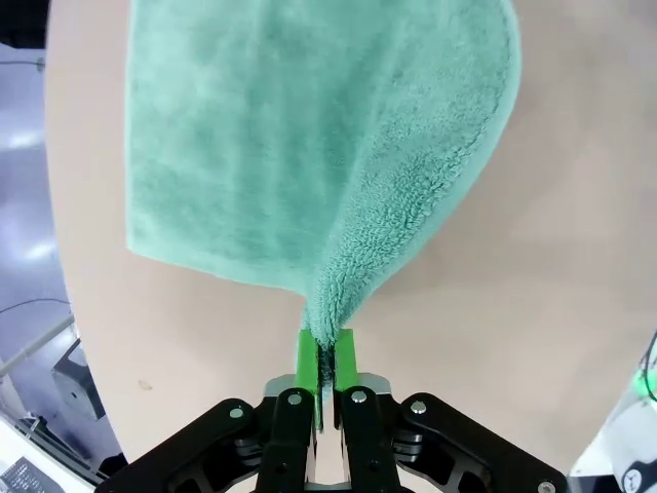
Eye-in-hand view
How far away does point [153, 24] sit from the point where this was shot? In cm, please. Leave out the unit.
22.8
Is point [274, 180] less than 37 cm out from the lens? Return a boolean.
True
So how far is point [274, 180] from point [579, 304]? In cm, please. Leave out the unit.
24.5
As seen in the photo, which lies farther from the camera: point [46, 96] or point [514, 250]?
point [46, 96]
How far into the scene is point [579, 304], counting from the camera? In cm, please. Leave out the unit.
23.5
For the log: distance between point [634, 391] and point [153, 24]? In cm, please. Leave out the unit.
71.4
